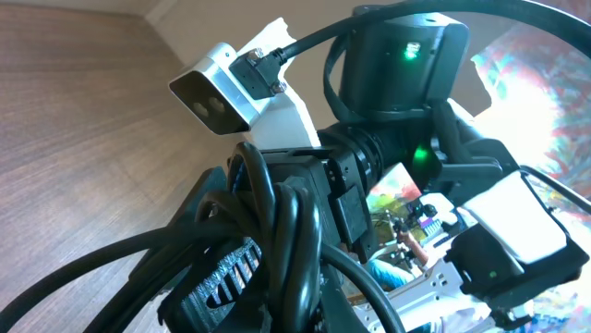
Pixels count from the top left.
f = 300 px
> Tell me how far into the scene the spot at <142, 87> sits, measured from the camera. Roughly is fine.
0.64 m from the camera.
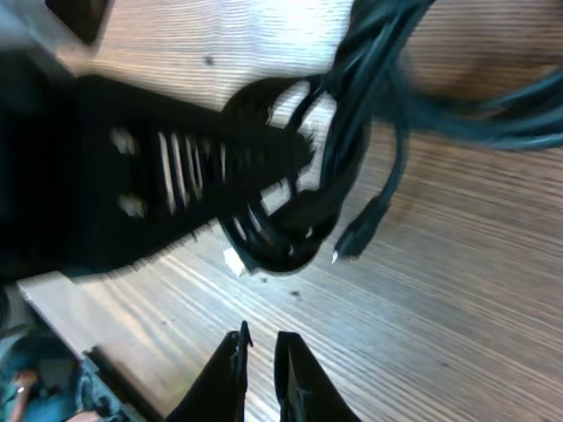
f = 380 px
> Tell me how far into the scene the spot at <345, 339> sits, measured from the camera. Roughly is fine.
0.25 m from the camera.
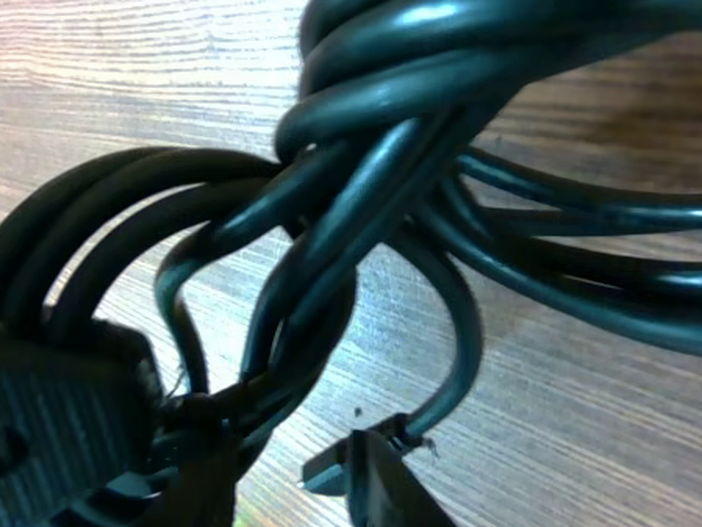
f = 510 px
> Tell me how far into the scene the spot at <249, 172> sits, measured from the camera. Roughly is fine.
0.08 m from the camera.
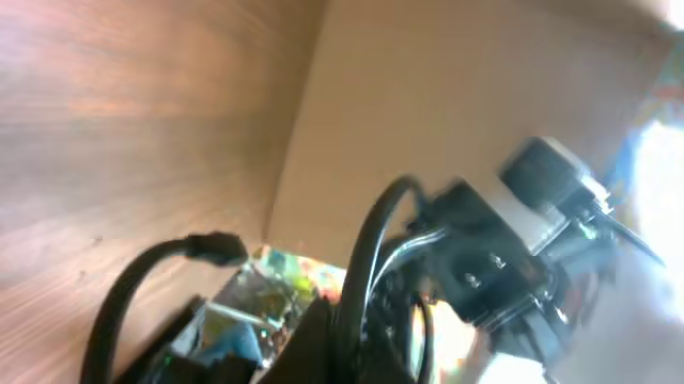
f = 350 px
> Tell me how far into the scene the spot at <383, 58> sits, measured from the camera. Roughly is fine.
0.84 m from the camera.
